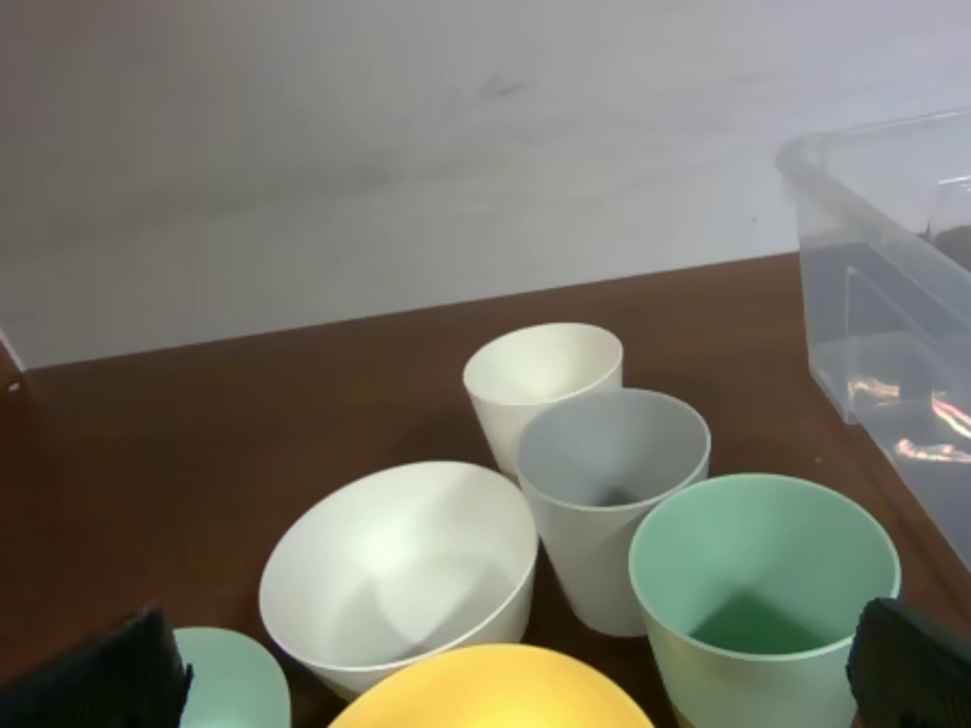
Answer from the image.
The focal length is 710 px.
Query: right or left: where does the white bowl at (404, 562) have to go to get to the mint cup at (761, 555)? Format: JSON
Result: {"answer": "right"}
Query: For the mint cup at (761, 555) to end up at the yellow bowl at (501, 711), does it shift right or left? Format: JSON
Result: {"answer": "left"}
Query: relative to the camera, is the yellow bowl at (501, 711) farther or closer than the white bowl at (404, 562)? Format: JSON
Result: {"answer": "closer"}
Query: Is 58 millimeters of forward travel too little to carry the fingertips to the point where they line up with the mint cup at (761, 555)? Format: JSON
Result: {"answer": true}
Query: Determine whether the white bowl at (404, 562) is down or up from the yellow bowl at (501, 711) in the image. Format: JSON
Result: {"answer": "up"}
